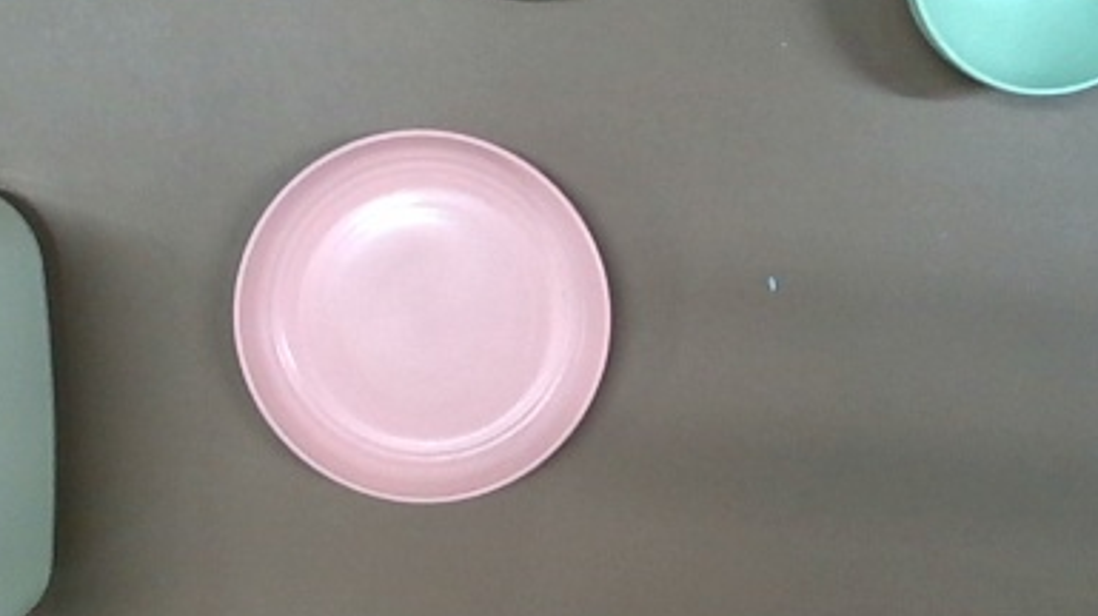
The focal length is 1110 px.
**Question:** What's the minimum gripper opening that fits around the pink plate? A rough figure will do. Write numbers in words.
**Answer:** twenty centimetres

